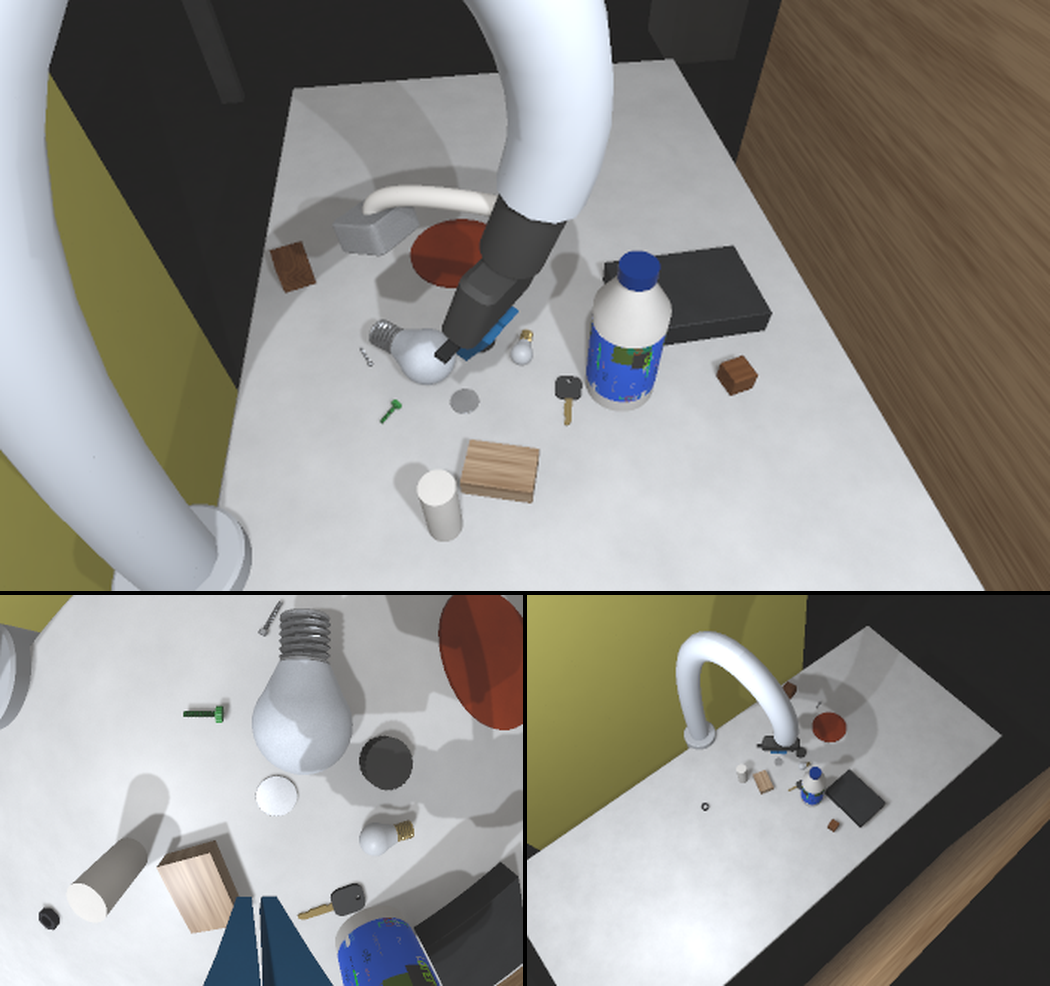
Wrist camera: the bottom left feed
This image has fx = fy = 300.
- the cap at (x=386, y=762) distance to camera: 15.1 cm.
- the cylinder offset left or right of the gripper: Left by 7.8 cm.
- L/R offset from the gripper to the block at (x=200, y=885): Left by 2.7 cm.
